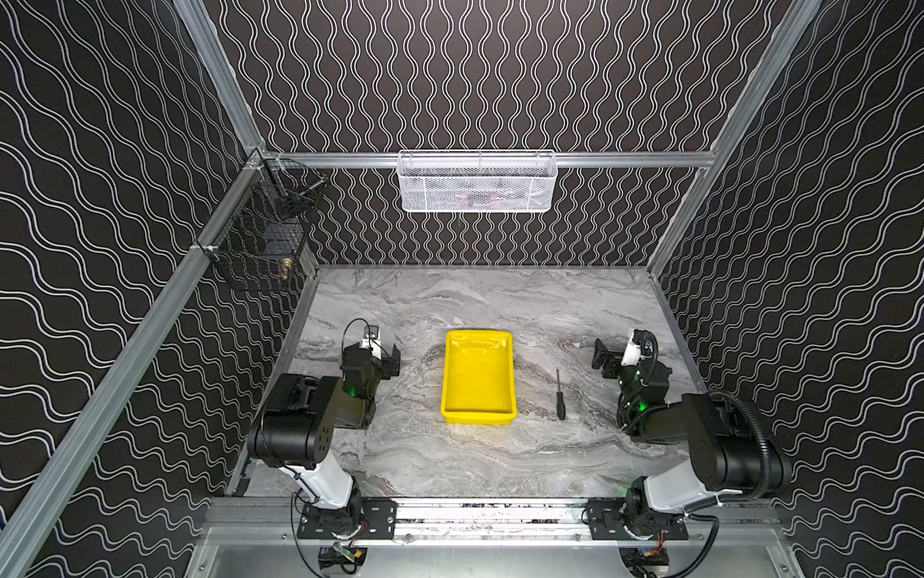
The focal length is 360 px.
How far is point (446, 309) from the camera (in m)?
1.122
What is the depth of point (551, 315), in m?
1.110
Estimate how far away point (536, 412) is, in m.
0.914
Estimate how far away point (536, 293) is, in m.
1.164
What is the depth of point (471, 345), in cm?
102.4
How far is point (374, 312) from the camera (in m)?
1.109
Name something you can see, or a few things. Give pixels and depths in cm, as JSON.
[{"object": "yellow plastic bin", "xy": [477, 387], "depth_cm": 94.5}, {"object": "black wire mesh basket", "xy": [258, 230], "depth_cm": 96.1}, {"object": "white wire mesh basket", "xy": [529, 187], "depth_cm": 88.1}]
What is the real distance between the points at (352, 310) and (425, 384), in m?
0.351
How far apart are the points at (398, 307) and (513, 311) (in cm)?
36.0
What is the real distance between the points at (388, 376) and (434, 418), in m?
0.156
